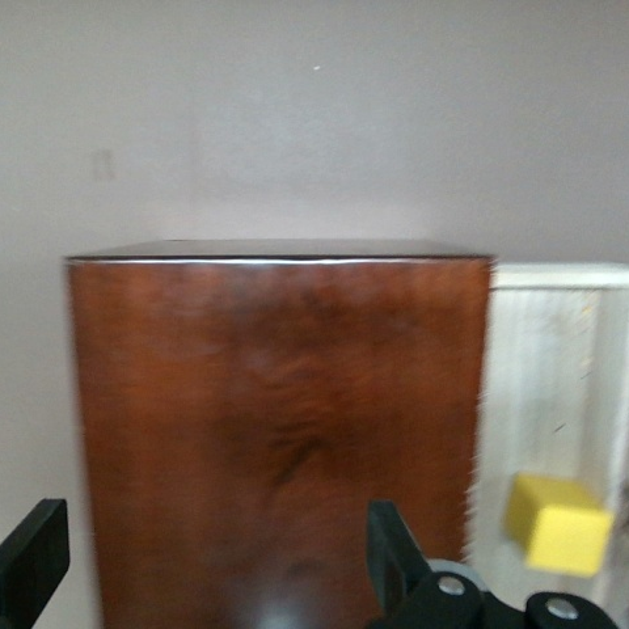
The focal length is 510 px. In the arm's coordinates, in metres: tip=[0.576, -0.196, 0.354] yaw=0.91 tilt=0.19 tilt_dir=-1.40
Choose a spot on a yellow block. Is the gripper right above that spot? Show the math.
Yellow block: at (558, 524)
Spot straight below the gripper: (264, 366)
Error right in the image ≈ 0.202 m
Error up in the image ≈ -0.126 m
Image right, in the arm's axes = (cos(yaw), sin(yaw)) = (cos(0.91), sin(0.91)) = (0.614, 0.790)
Image up, in the arm's axes = (-sin(yaw), cos(yaw)) = (-0.790, 0.614)
Move = error right · image right + error up · image up = 0.202 · (0.614, 0.790) + (-0.126) · (-0.790, 0.614) = (0.224, 0.082) m
New position = tip + move = (0.576, -0.196) + (0.224, 0.082) = (0.800, -0.114) m
Distance to move = √(0.224² + 0.082²) = 0.239 m
Lined up (within 0.02 m)? 0.239 ≥ 0.02, so no
